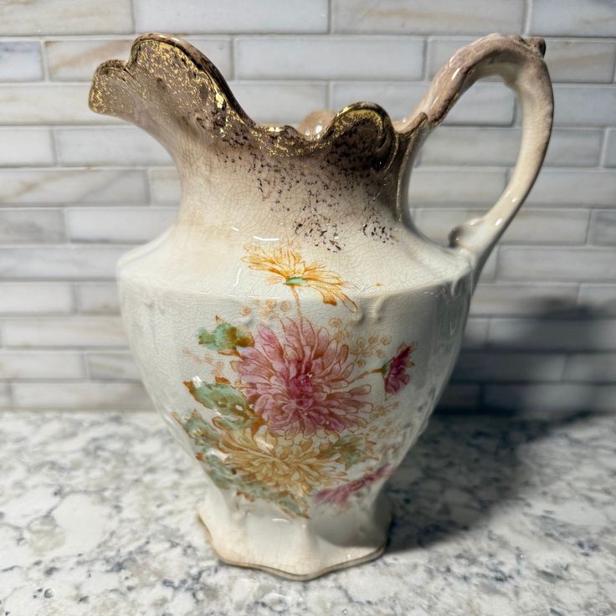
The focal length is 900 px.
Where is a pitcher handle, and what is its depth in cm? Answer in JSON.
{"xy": [535, 125], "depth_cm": 52.5}
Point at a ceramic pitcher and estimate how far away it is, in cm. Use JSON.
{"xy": [303, 294], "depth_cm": 45.7}
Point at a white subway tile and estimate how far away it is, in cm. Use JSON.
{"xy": [329, 58], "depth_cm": 64.6}
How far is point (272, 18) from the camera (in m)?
0.637
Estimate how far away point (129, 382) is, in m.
0.751
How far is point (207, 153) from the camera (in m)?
0.474
